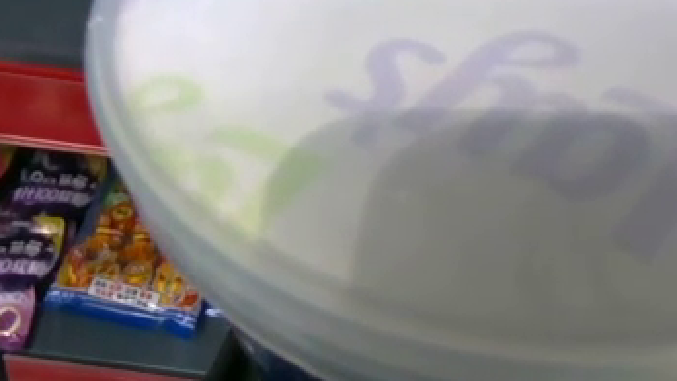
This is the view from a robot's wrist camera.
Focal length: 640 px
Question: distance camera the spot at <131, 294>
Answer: It's roughly 26.2 in from the lens.

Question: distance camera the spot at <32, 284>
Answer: It's roughly 27.3 in from the lens.

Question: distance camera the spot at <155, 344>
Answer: It's roughly 25.9 in from the lens.

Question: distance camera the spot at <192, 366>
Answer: It's roughly 25.4 in from the lens.

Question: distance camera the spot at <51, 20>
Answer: It's roughly 13.2 in from the lens.

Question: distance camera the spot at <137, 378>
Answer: It's roughly 25.5 in from the lens.

